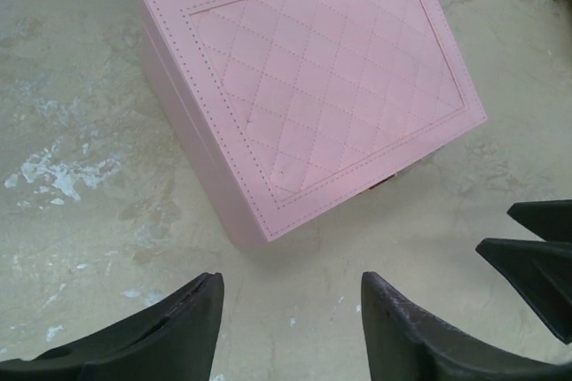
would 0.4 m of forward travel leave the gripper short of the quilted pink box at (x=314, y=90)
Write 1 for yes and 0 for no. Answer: 0
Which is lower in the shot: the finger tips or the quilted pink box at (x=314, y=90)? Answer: the finger tips
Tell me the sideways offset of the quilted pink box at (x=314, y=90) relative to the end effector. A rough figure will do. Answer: right: 1 cm
